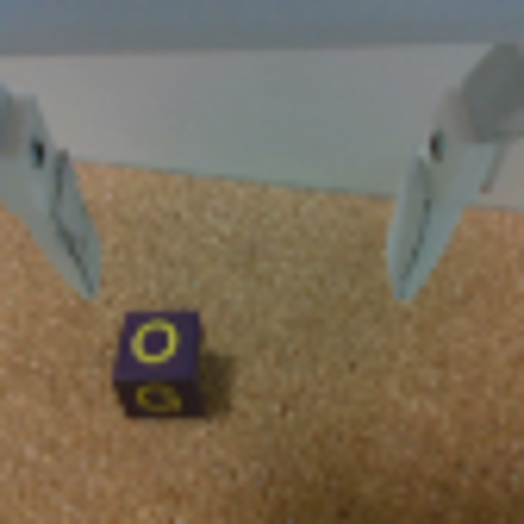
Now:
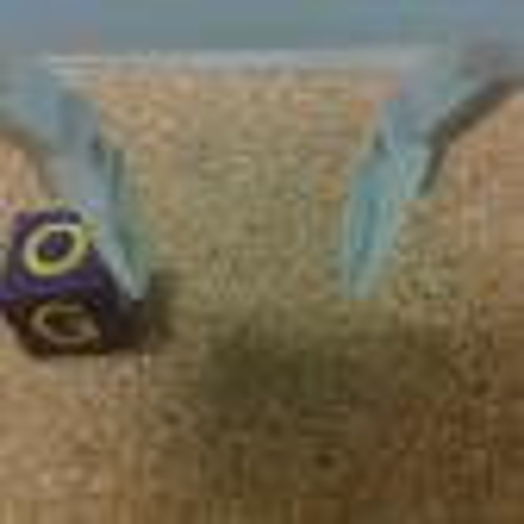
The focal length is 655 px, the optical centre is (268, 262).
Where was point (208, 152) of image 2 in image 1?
[258, 254]
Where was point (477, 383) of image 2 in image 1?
[457, 460]
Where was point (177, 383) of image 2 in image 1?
[237, 445]
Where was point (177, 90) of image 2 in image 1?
[233, 197]
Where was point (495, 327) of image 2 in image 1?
[473, 417]
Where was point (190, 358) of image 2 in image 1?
[246, 426]
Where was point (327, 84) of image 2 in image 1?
[352, 201]
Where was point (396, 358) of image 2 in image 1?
[399, 436]
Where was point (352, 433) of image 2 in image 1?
[365, 492]
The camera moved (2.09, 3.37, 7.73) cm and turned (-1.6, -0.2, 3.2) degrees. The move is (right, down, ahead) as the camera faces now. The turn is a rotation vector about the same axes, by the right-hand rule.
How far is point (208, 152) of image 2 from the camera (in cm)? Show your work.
In image 1: (258, 254)
Lens distortion: small
Corrected for the turn = (258, 254) rotated by (1.6, 0.2, -3.2) degrees = (259, 236)
Disparity in y = 236 - 152 = 84 px
Pixels from centre = 236 - 262 = -26 px
Depth = (focal length * move down - pixels from centre * move ahead) / disparity = (655 * 3.37 - (-26) * 7.73) / 84 = (2207.35 - (-200.98)) / 84 = 2408.33 / 84 = 28.7 cm
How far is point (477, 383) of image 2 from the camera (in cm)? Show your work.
In image 1: (457, 460)
Lens distortion: small
Corrected for the turn = (457, 460) rotated by (1.6, 0.2, -3.2) degrees = (468, 430)
Disparity in y = 430 - 383 = 47 px
Pixels from centre = 430 - 262 = 168 px
Depth = (focal length * move down - pixels from centre * move ahead) / disparity = (655 * 3.37 - 168 * 7.73) / 47 = (2207.35 - 1298.64) / 47 = 908.71 / 47 = 19.3 cm
